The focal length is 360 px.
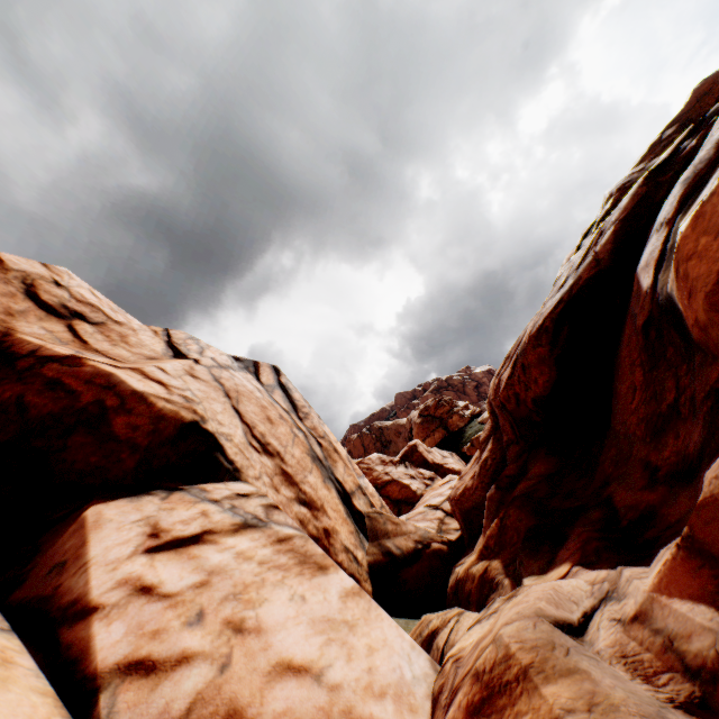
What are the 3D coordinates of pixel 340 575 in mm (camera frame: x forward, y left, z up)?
(6574, 339, -3955)

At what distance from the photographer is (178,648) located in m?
4.71

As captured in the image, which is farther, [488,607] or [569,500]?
[569,500]

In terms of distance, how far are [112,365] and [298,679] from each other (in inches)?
351

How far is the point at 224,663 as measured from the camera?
15.2ft

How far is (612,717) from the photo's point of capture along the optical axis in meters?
2.21

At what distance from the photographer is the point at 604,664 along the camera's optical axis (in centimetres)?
260

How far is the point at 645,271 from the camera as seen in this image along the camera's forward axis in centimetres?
563

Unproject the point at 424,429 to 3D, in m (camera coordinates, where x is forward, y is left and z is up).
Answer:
(71.88, -12.92, -14.04)

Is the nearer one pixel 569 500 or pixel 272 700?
pixel 272 700

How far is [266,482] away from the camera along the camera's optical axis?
11500 millimetres

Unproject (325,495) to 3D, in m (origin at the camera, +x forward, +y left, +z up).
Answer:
(14.44, 1.38, -5.48)

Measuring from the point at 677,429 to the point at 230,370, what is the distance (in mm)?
13937

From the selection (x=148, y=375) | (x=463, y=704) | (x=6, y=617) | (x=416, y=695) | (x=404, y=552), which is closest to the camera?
(x=463, y=704)

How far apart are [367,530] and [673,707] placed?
14326 millimetres

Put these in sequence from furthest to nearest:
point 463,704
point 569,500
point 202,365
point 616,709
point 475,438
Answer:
point 475,438
point 202,365
point 569,500
point 463,704
point 616,709

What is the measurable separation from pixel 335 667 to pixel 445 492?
18.9m

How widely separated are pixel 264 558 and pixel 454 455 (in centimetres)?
3618

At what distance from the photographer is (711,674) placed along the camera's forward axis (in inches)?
96.1

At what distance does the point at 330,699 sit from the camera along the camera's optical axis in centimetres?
441

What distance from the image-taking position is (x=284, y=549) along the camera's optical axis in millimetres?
7051

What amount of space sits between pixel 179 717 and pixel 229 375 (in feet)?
36.9
